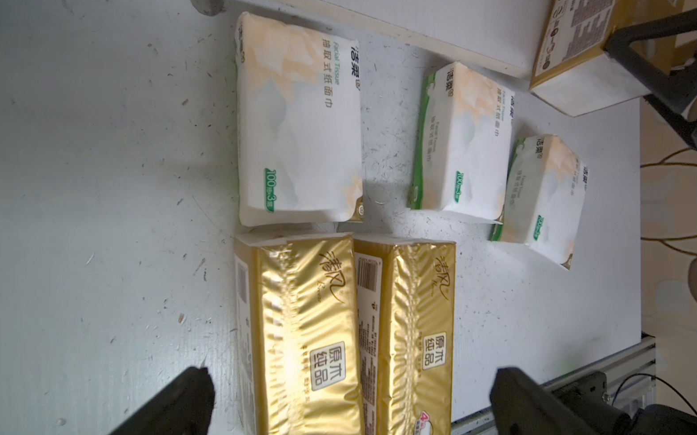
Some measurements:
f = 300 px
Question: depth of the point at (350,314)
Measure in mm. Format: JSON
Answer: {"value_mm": 195}

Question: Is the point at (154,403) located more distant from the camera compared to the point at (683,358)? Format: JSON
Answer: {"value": false}

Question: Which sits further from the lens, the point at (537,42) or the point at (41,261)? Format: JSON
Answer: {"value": "point at (537,42)"}

